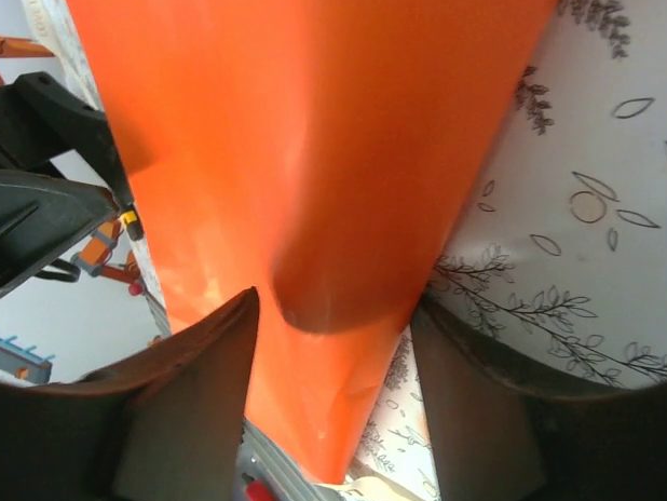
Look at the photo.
The spot at pixel (248, 174) — depth?
1. 13.9 cm 2. 7.2 cm
Answer: 1
Depth to the paper at (315, 151), please.
1. 10.5 cm 2. 17.6 cm 3. 6.3 cm
Answer: 1
is the spot at pixel (465, 269) nearer to camera compared to the spot at pixel (341, 129)
1. Yes 2. No
Answer: 2
